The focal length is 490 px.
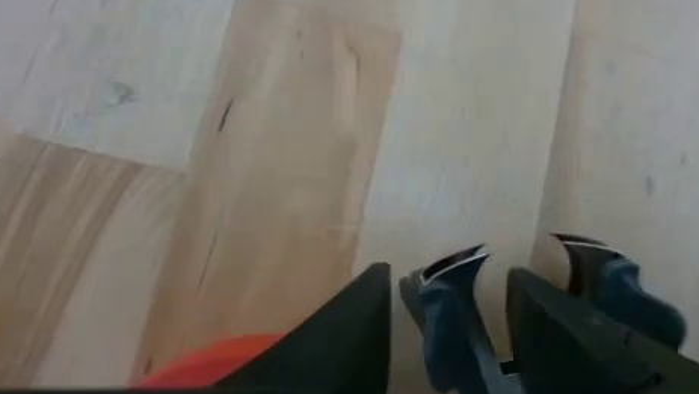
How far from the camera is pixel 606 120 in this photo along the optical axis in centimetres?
11.8

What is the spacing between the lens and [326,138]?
0.117 metres

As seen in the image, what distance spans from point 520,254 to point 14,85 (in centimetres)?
12.2

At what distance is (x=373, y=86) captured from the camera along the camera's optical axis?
4.66 inches

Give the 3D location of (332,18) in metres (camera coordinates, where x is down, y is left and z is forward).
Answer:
(-0.043, 0.004, 0.120)

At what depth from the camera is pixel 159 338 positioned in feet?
0.369

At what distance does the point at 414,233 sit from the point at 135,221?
0.207 feet

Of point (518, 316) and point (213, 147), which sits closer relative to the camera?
point (518, 316)

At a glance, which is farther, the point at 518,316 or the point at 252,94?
the point at 252,94

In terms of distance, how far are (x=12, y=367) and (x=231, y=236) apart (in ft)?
0.174

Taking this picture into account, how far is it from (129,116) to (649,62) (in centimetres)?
12.9

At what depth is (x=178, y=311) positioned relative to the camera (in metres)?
0.113

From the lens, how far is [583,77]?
11.9 centimetres

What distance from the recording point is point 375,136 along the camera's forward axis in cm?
11.7

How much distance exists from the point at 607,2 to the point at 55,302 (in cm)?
15.1

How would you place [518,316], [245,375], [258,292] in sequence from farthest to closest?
[258,292], [518,316], [245,375]

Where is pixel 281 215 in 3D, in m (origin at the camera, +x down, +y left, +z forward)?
(0.004, 0.015, 0.115)

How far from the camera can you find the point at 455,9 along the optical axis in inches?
4.74

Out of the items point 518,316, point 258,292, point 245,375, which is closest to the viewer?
point 245,375

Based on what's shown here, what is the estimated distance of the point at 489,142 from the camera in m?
0.117

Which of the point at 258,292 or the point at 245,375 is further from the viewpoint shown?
the point at 258,292

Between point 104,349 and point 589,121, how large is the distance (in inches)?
4.94

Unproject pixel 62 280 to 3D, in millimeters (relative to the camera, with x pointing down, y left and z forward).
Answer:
(18, 62, 114)
